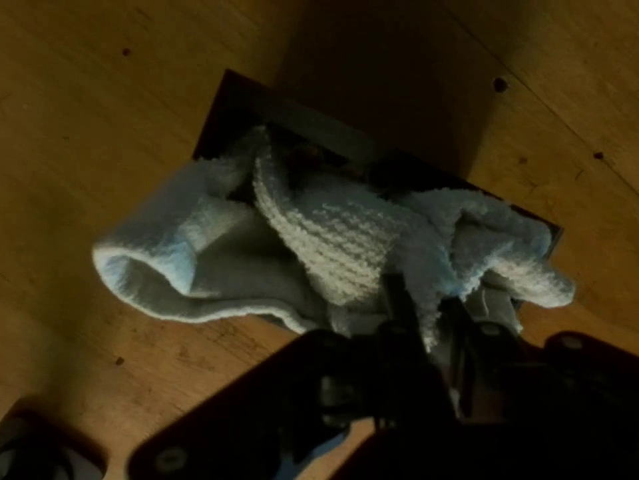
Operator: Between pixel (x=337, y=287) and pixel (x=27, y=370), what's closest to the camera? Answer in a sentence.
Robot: Pixel (x=337, y=287) is in front.
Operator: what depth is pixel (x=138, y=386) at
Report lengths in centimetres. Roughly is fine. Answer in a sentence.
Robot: The camera is 34cm from pixel (x=138, y=386).
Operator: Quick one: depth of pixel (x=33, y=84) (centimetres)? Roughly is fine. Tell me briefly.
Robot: Looks like 30cm.
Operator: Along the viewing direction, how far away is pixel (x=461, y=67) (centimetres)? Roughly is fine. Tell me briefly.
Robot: About 29cm from the camera.
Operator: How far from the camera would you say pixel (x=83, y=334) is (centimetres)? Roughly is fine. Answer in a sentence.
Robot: It's about 33cm away.
